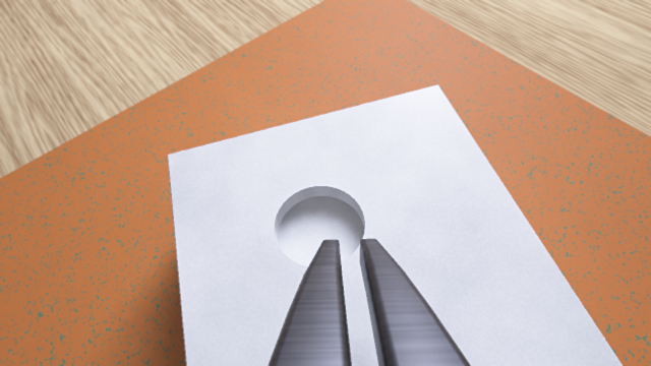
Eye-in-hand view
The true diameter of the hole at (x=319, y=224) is 4 centimeters.
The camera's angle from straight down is 33°.
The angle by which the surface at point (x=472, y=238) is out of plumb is 90°.
